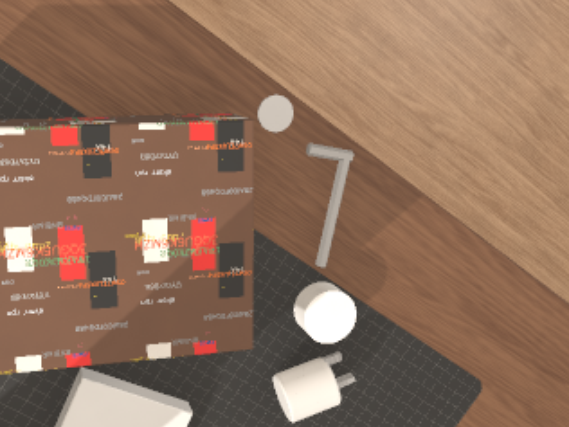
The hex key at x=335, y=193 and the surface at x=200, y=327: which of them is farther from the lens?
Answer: The hex key at x=335, y=193
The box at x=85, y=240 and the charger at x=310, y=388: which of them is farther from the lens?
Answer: The charger
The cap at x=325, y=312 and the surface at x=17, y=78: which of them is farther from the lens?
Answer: The cap at x=325, y=312
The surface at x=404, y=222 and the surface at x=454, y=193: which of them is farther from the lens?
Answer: The surface at x=454, y=193
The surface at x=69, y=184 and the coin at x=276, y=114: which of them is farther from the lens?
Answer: The coin at x=276, y=114
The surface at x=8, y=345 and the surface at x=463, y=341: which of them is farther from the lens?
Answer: The surface at x=463, y=341
